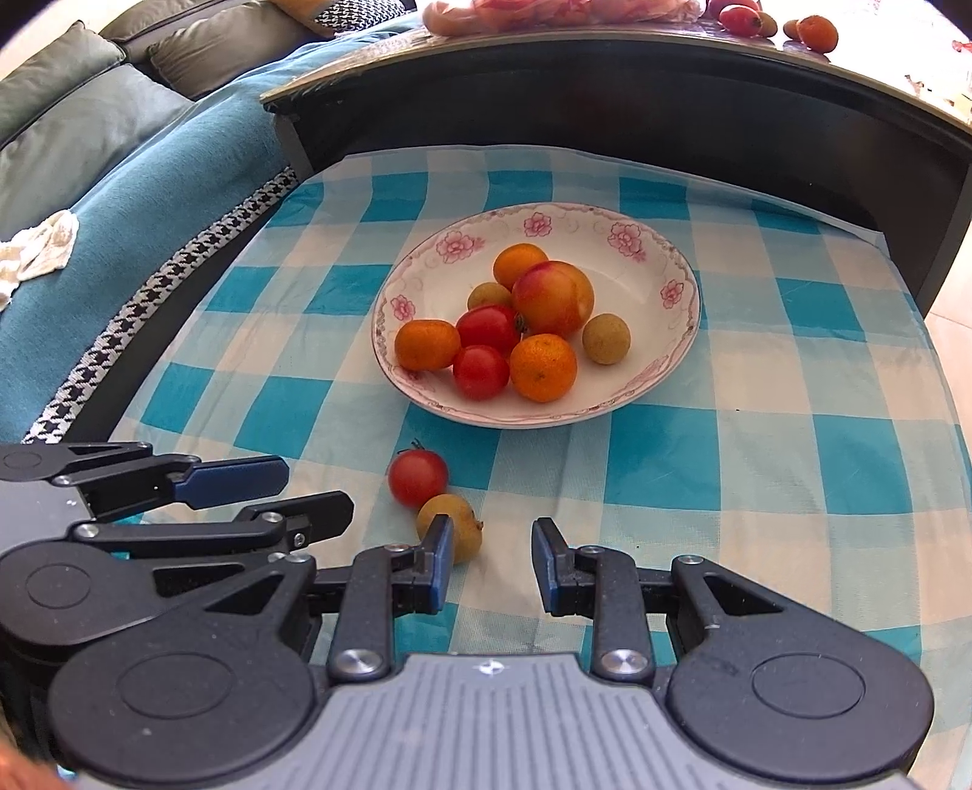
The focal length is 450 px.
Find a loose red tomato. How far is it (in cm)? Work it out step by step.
Pixel: (417, 477)
Opposite edges: (391, 493), (442, 458)
Span in the image = √((442 - 391)² + (493 - 458)²) = 62 px
Physical span ≈ 2.9 cm
Distance = focal length × physical span / span in the image = 450 × 2.9 / 62 = 21.0 cm
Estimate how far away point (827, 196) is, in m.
0.256
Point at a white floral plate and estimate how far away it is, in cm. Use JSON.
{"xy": [661, 340], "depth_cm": 22.6}
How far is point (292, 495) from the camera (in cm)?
23.4
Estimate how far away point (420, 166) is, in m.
0.361
